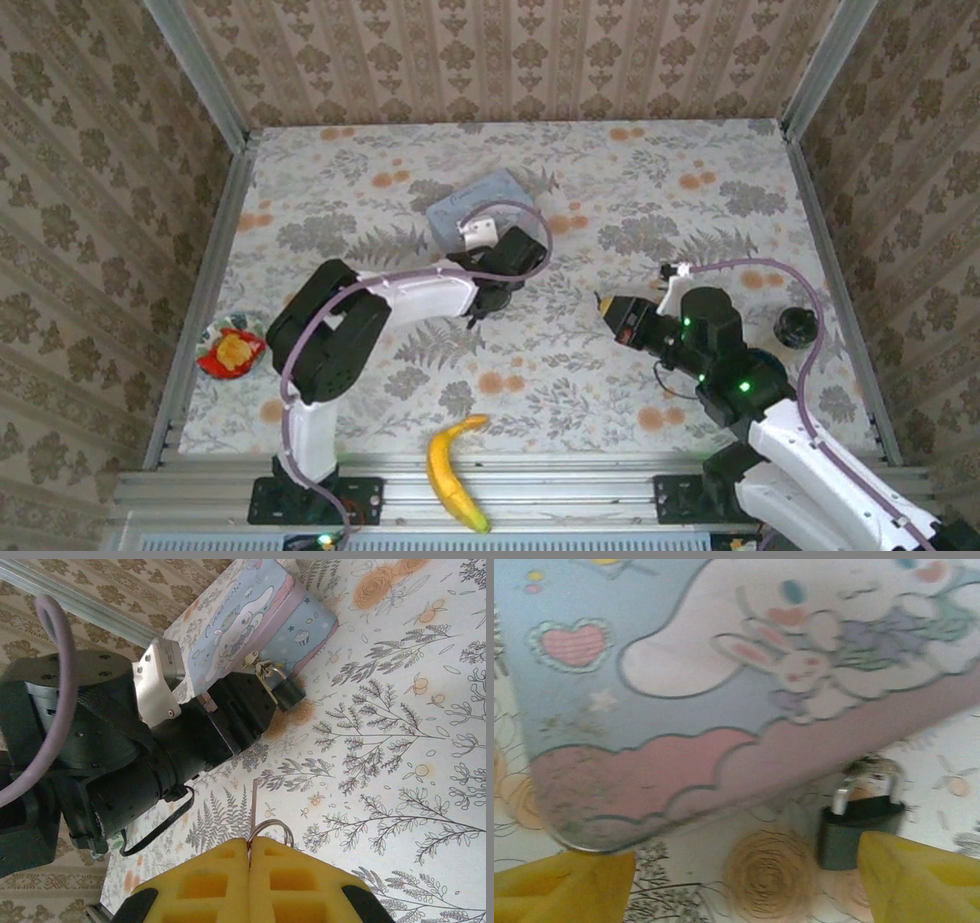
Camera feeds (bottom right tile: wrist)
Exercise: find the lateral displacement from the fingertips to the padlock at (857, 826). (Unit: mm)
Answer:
Right: 40 mm
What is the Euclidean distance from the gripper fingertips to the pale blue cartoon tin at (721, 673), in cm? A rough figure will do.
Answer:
6 cm
